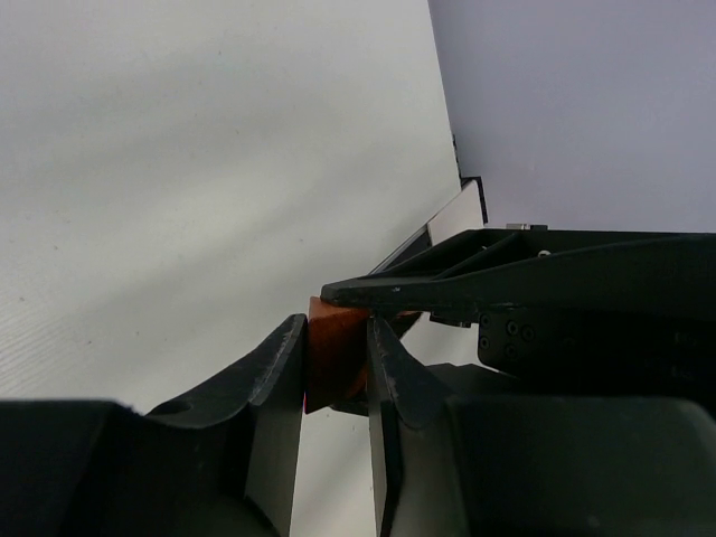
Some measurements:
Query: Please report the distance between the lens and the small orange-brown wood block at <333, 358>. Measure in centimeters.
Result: Approx. 14.1cm.
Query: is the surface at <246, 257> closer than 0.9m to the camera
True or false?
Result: True.
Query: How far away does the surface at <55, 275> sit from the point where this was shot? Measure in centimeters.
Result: Approx. 30.0cm.
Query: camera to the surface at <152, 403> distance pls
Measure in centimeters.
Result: Approx. 36.2cm.
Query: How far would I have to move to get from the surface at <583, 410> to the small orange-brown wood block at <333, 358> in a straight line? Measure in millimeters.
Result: Approx. 111mm.
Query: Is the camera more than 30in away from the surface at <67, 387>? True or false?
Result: False.
